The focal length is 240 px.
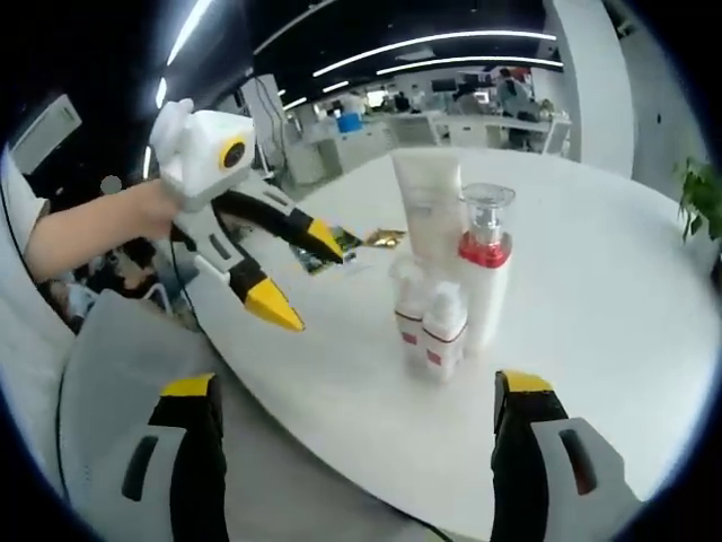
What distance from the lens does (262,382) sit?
0.847 ft

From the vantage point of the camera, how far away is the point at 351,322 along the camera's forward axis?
0.304m

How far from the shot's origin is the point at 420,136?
1.760 metres

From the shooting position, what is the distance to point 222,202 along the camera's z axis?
188mm

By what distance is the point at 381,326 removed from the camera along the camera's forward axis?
0.286 meters

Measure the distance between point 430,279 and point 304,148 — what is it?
3651 millimetres

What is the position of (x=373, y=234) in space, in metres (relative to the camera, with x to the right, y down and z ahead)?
(0.033, -0.074, 0.468)

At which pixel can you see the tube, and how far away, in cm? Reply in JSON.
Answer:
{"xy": [429, 203], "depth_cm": 18.0}

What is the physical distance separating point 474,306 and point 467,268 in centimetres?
3.6

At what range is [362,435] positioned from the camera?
186mm

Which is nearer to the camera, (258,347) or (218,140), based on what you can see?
(218,140)

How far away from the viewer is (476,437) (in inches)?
6.03

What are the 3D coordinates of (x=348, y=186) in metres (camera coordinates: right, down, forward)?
(-0.030, -0.286, 0.769)

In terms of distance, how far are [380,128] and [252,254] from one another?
2358mm

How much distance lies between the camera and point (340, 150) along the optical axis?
2.794 m

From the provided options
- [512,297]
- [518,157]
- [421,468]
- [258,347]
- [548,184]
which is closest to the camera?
[421,468]

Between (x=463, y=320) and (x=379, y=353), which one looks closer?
(x=463, y=320)

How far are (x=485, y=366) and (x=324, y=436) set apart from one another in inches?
6.92
